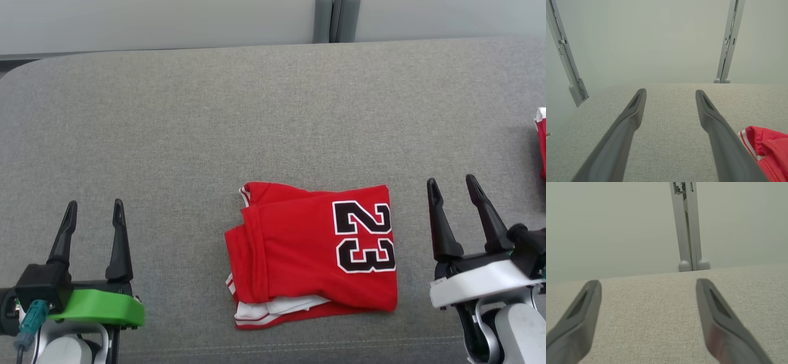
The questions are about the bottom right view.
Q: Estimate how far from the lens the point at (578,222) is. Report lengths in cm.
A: 83.1 cm
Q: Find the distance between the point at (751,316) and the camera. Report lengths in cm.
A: 33.6 cm
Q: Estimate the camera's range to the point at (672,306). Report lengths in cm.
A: 37.8 cm
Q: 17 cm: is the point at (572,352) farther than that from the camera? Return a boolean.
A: False
